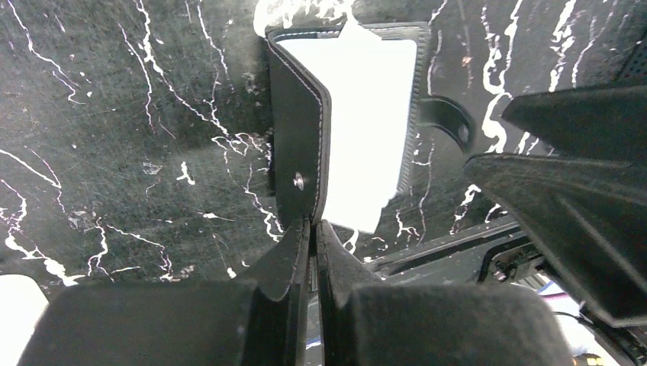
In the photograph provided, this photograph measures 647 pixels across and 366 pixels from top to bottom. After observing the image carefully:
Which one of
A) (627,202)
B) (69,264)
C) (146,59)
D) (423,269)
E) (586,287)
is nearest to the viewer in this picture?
(627,202)

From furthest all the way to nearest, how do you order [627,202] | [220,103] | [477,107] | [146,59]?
[477,107] > [220,103] > [146,59] > [627,202]

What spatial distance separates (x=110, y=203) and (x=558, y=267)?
8.84 inches

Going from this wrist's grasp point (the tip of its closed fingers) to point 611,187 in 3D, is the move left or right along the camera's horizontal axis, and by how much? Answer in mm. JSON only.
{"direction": "right", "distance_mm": 98}

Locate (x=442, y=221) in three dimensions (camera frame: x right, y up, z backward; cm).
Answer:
(10.9, -3.1, -28.9)

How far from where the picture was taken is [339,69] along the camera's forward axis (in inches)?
6.24

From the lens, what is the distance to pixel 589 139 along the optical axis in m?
0.149

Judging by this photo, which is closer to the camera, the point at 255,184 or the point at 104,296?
the point at 104,296

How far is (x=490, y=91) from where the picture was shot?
0.732ft

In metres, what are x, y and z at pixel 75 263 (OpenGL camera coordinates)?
(-0.149, -0.048, -0.200)

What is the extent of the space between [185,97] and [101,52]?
0.039 m

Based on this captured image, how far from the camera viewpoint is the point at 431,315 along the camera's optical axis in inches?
1.24

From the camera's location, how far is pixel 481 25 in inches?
7.56

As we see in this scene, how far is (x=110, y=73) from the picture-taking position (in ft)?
0.489

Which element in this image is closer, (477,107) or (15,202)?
(15,202)

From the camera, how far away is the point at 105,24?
0.453 feet

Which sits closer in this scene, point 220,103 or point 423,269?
point 220,103

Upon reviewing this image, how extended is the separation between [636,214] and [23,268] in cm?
29.3

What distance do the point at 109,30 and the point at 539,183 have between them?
0.187m

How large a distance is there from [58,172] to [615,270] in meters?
0.253

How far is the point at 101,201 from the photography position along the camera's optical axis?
183 millimetres

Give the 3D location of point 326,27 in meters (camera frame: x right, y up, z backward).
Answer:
(0.004, 0.081, -0.166)

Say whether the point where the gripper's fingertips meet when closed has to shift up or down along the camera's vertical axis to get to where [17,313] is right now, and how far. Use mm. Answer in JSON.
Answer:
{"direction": "down", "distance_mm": 61}

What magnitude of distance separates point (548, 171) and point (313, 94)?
0.299 feet

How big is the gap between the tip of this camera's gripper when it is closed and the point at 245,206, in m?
0.079

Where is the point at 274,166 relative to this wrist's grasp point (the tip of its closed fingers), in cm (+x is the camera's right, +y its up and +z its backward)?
(-2.4, 3.0, -5.5)

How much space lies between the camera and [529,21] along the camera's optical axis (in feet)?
0.658
